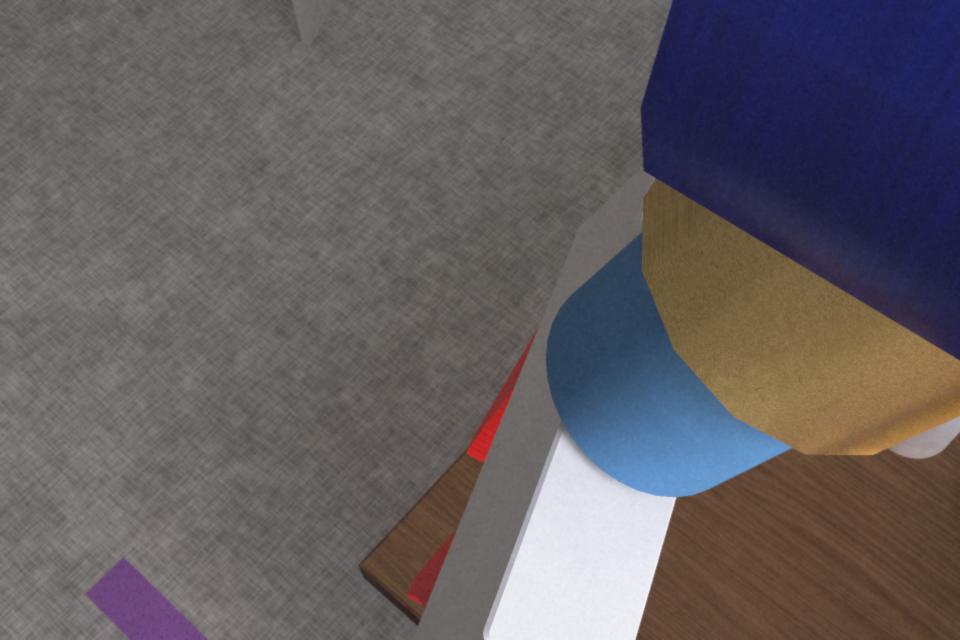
Query: depth of the spot at pixel (580, 385)
Options: 340 mm | 240 mm
Result: 240 mm
Query: depth of the spot at pixel (405, 90)
Options: 3383 mm | 1950 mm | 1124 mm
Result: 1950 mm
Query: depth of the spot at pixel (931, 437)
Options: 679 mm | 469 mm
Result: 679 mm
Query: depth of the spot at pixel (957, 11)
Options: 66 mm | 131 mm
Result: 131 mm
Query: depth of the spot at pixel (723, 194)
Options: 88 mm | 46 mm | 24 mm | 168 mm
Result: 168 mm
Query: depth of the spot at pixel (11, 53)
Options: 4353 mm | 927 mm | 2008 mm | 9435 mm
Result: 2008 mm
